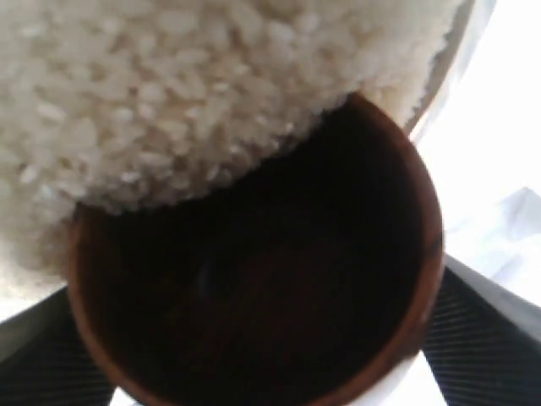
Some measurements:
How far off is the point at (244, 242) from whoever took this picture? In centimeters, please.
about 13.1 centimeters
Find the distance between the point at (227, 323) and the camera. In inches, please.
about 4.8 inches
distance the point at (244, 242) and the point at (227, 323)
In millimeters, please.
about 25 millimeters
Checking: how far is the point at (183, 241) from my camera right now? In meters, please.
about 0.121 meters
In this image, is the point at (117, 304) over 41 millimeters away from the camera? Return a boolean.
true
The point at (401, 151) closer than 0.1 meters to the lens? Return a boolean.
true
